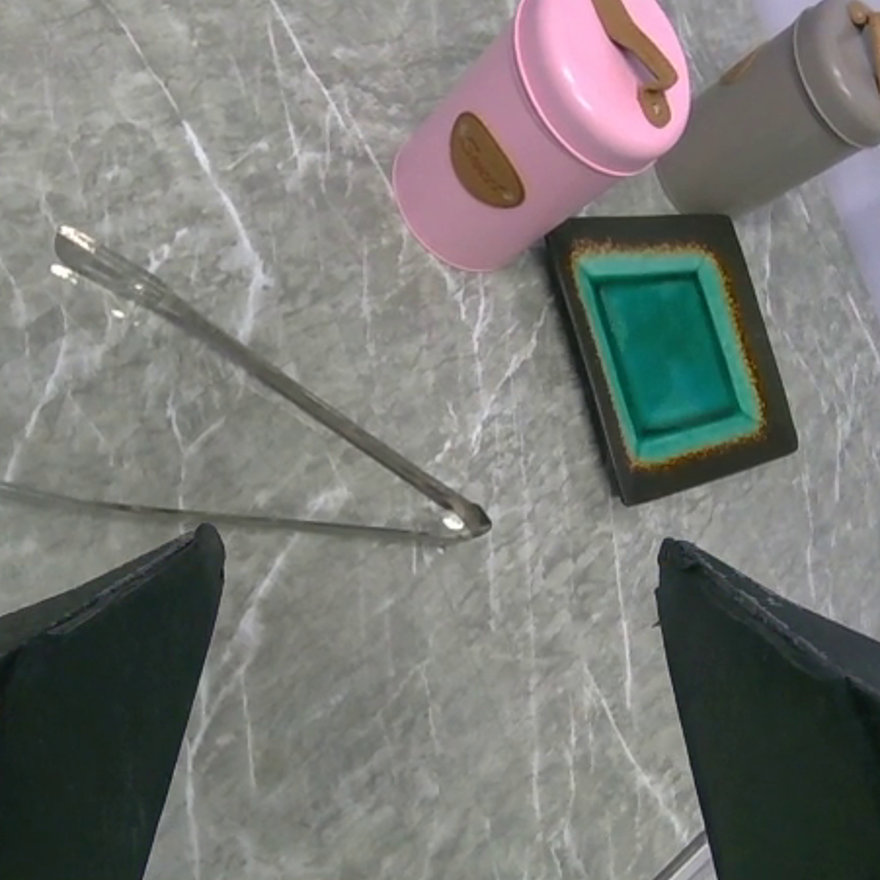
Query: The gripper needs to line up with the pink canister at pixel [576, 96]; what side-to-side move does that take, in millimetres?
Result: Right by 55 mm
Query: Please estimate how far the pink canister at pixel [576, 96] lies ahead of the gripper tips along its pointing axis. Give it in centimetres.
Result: About 29.2 cm
